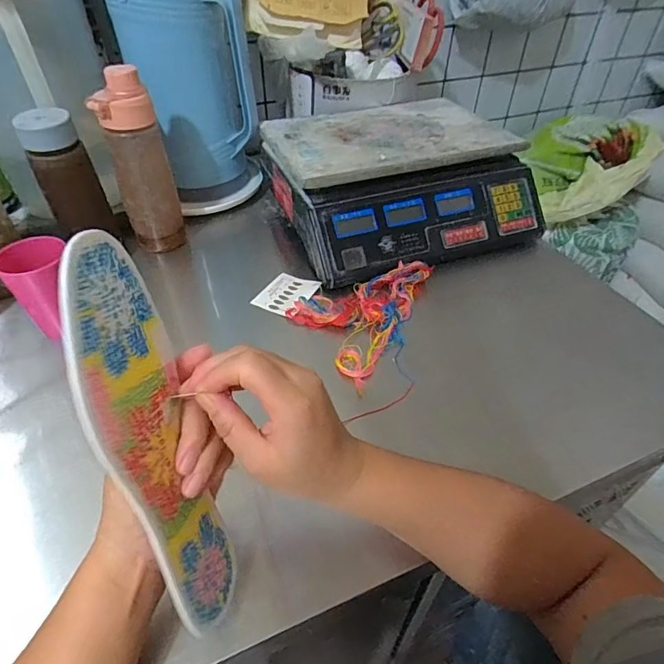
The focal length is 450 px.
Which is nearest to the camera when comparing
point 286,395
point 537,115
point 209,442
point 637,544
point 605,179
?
point 286,395

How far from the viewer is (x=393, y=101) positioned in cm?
74.9

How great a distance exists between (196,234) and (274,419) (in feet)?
1.804

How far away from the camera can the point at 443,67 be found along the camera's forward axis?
3.022 ft

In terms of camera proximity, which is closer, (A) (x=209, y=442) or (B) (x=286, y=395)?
(B) (x=286, y=395)

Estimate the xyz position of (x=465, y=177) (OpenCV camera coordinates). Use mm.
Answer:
(181, -209, 611)

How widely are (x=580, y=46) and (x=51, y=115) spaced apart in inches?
41.09

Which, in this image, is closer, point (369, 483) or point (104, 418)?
point (104, 418)

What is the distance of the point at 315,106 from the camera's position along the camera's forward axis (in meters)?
0.739

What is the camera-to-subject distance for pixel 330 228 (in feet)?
1.857

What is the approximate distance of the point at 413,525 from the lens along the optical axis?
0.300 m

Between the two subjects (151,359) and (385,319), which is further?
(385,319)

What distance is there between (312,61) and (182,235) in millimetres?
340

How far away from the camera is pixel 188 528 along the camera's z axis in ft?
0.914

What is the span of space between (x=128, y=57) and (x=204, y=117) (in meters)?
0.115

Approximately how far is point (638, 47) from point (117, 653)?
4.495 ft

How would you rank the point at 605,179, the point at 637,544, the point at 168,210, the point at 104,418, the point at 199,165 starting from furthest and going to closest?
the point at 605,179 → the point at 637,544 → the point at 199,165 → the point at 168,210 → the point at 104,418

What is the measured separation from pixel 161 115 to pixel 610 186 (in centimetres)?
88.2

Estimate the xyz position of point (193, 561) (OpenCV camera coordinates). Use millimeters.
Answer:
(-86, 142, 279)

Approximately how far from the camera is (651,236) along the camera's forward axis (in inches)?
51.52

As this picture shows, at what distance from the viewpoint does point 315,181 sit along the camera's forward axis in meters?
0.563

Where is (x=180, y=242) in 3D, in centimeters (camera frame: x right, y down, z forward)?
(-21.8, -12.9, 64.8)

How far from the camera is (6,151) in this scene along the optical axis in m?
0.598
